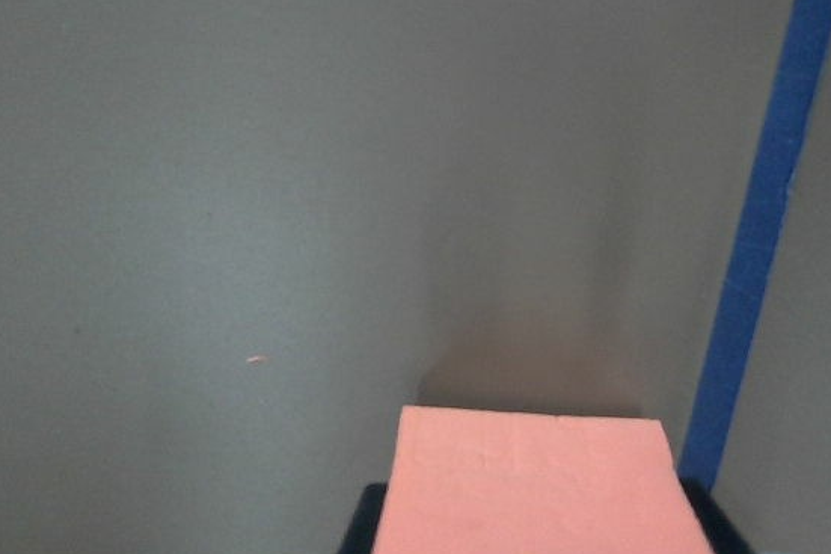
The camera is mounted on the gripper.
> Tell me the sideways offset of the orange block at x=524, y=518 relative to the end effector. Tell me briefly.
4 millimetres left or so.
